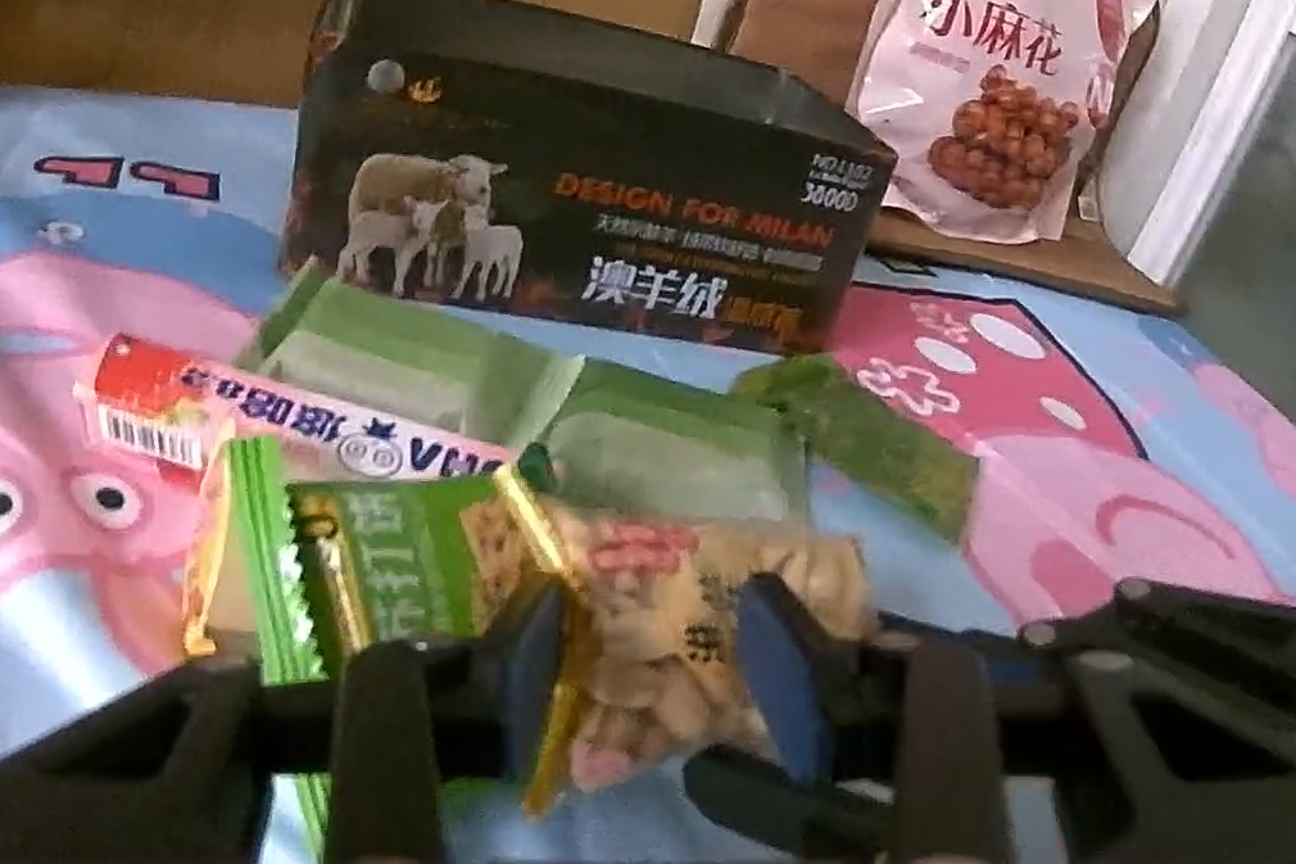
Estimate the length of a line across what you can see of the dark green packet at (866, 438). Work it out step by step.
Real span ≈ 8.5 cm
Edges: (761, 365), (969, 511)
Apparent span = √((969 - 761)² + (511 - 365)²) = 254 px
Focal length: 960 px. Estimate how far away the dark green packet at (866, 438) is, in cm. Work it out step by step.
Distance from the camera = focal length × real span / apparent span = 960 × 8.5 / 254 = 32.1 cm
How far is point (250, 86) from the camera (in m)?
0.451
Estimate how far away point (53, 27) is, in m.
0.384
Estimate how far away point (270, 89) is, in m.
0.456
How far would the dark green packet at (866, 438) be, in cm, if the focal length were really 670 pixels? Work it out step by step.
Distance from the camera = focal length × real span / apparent span = 670 × 8.5 / 254 = 22.4 cm
